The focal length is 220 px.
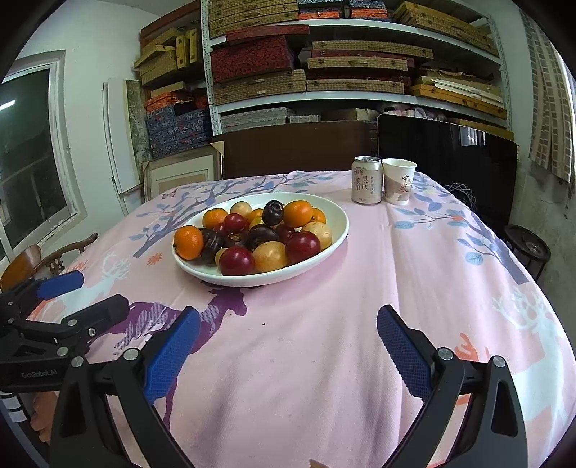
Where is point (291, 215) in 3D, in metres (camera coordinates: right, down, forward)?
(0.002, -0.039, 0.279)

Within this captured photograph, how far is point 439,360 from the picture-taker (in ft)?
0.20

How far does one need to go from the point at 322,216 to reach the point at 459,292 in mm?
210

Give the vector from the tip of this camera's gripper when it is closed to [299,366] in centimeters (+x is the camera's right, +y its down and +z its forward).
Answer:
(0.7, 6.2, 3.4)

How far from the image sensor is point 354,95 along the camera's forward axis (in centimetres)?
93.7

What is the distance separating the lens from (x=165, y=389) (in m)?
0.06

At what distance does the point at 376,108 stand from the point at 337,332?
4.331ft

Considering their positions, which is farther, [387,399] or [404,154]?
[404,154]

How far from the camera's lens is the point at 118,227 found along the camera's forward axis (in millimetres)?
450

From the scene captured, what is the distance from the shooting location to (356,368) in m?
0.15

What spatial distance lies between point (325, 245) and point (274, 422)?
20.2cm

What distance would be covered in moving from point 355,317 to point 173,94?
1737 millimetres

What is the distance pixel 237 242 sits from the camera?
0.29 metres

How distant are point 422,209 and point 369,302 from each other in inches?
10.42

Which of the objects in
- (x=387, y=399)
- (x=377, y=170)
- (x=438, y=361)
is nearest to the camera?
(x=438, y=361)

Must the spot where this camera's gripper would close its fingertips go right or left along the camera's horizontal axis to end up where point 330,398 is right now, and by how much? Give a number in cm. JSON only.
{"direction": "right", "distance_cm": 2.9}

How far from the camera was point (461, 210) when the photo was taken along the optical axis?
0.33 m

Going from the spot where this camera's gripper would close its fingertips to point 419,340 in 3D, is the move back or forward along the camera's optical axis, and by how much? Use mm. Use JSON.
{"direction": "back", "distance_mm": 54}

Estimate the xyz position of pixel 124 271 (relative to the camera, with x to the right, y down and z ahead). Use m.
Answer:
(-0.281, 0.043, 0.299)

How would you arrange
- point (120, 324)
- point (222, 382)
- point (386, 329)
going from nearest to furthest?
point (386, 329)
point (222, 382)
point (120, 324)

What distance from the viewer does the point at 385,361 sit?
15.1cm

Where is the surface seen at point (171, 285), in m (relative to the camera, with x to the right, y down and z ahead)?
(-0.157, 0.052, 0.262)

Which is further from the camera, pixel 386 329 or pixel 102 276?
pixel 102 276

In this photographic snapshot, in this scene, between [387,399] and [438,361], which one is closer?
[438,361]

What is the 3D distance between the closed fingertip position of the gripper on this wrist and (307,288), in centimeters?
11.5

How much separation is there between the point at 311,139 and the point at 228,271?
1.05m

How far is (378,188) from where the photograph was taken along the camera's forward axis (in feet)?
1.32
